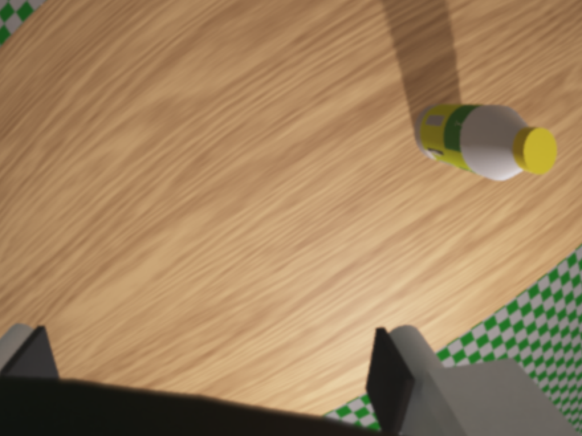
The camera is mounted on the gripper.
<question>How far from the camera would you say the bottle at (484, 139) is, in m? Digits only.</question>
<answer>0.250</answer>
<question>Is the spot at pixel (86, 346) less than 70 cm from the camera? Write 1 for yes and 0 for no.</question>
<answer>1</answer>
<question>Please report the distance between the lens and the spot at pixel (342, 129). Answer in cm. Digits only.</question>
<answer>36.1</answer>
